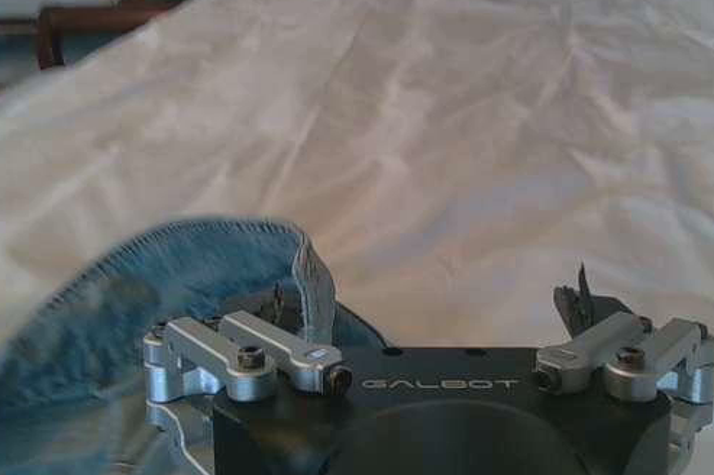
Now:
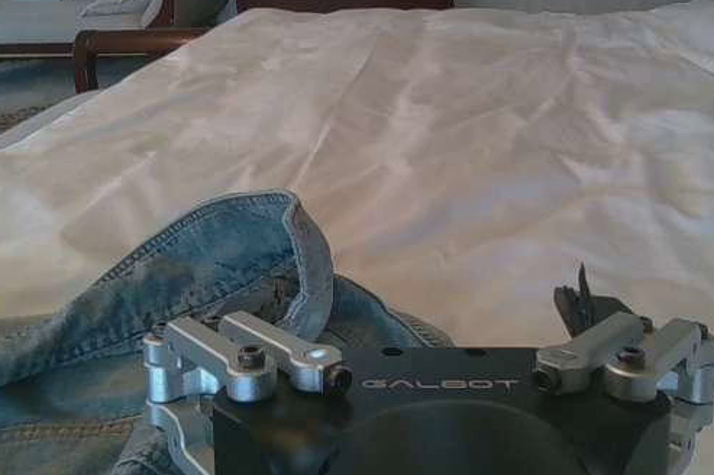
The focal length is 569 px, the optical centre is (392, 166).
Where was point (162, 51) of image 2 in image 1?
[132, 26]
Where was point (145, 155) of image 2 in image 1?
[109, 150]
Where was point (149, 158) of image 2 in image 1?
[113, 153]
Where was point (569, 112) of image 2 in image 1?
[574, 98]
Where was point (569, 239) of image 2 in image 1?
[588, 249]
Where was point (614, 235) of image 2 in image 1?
[637, 243]
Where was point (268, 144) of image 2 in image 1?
[247, 136]
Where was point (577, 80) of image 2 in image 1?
[579, 62]
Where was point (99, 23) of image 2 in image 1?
out of view
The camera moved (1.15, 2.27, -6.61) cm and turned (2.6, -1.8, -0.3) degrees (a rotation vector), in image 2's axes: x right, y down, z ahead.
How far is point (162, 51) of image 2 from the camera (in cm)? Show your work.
In image 1: (132, 26)
Lens distortion: small
With the camera's turn undone = (132, 26) rotated by (-2.6, 1.8, 0.3) degrees = (156, 54)
Parallax in x = 156 - 162 = -6 px, too small to triangulate
Estimated depth ~ 159.5 cm
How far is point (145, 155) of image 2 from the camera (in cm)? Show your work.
In image 1: (109, 150)
Lens distortion: small
With the camera's turn undone = (109, 150) rotated by (-2.6, 1.8, 0.3) degrees = (131, 174)
Parallax in y = 174 - 155 = 19 px
Pixels from centre = 174 - 166 = 8 px
Depth = (focal length * move down - pixels from centre * move ahead) / parallax = (569 * 2.27 - 8 * (-6.61)) / 19 = (1291.63 - (-52.88)) / 19 = 1344.51 / 19 = 70.8 cm
